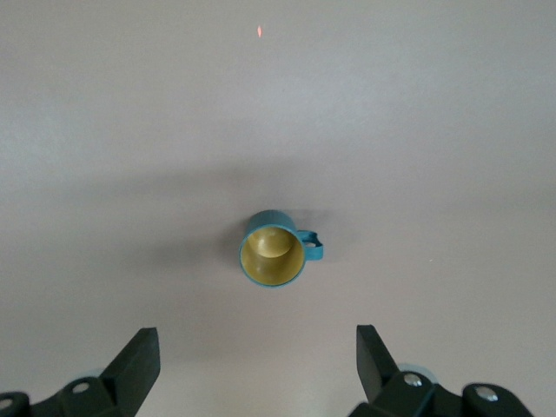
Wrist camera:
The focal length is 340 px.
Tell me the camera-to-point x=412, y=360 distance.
22.0 inches.

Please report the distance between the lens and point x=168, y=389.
22.0 inches.

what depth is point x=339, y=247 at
20.1 inches.

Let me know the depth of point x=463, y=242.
20.2 inches.

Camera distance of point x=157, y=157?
18.6 inches.

